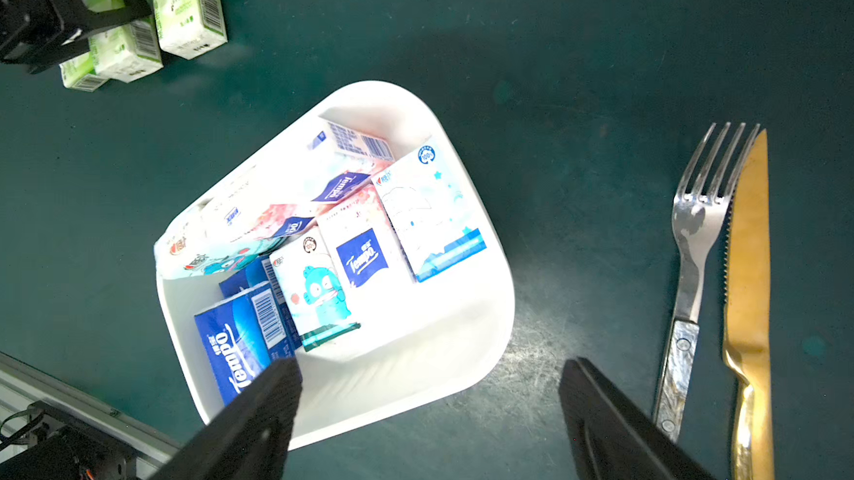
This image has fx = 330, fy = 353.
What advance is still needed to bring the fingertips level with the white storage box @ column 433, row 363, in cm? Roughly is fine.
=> 8 cm
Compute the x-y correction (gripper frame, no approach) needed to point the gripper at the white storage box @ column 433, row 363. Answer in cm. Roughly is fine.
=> right by 1 cm / down by 9 cm
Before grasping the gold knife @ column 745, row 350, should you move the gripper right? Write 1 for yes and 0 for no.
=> 1
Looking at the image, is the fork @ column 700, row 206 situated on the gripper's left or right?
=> right
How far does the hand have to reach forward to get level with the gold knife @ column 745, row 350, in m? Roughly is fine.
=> 0.07 m
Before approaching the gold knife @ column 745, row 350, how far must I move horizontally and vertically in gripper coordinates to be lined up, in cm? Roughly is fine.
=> right by 18 cm / down by 6 cm
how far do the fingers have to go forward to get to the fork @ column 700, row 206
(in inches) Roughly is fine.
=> 4 in
